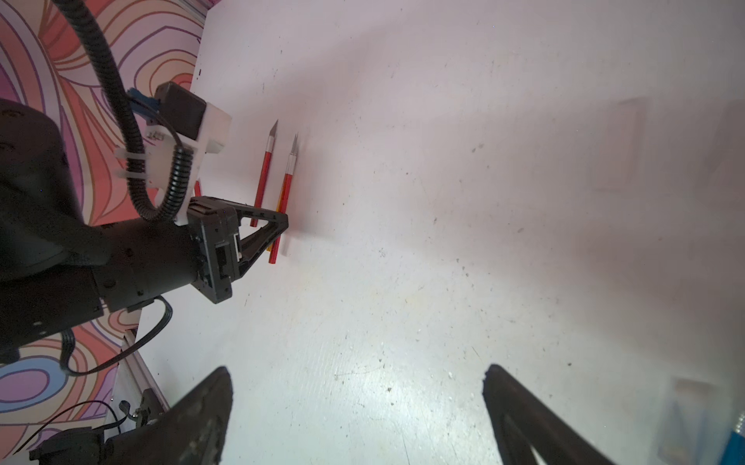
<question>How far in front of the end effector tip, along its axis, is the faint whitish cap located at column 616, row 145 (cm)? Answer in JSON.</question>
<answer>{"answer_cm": 9.4}</answer>
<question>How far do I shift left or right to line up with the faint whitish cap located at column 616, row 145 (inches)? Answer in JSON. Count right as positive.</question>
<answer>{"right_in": 5.8}</answer>
